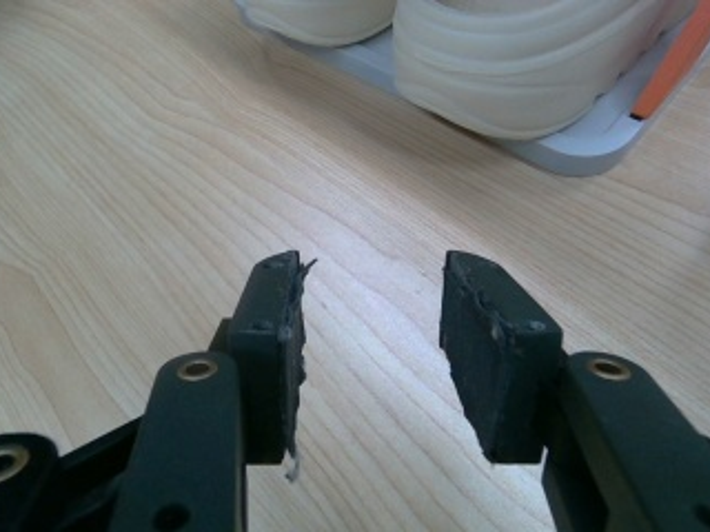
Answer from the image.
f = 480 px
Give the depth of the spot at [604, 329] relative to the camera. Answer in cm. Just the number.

17.0

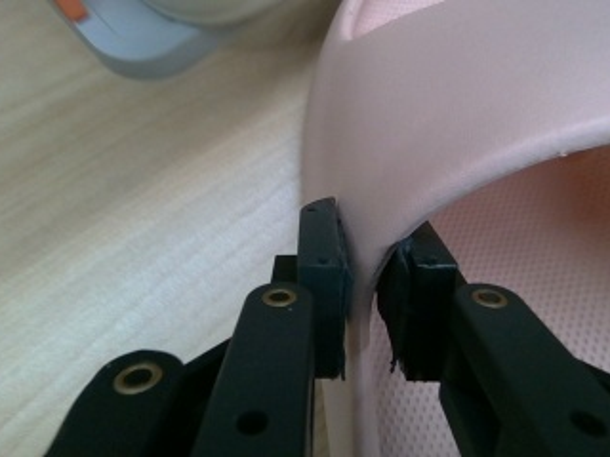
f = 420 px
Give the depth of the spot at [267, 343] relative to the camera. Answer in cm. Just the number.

6.4

